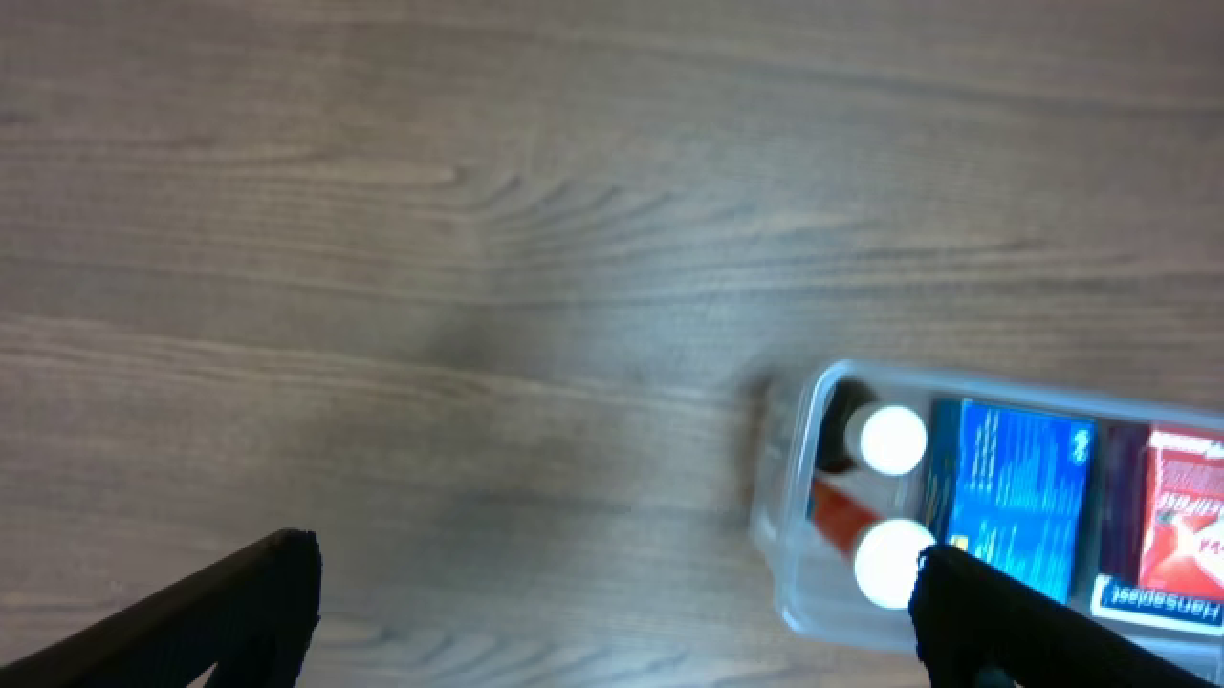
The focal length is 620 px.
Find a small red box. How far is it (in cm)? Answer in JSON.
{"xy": [1182, 509], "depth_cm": 32.2}
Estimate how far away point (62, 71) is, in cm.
36.9
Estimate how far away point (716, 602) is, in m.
0.385
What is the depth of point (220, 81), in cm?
37.3
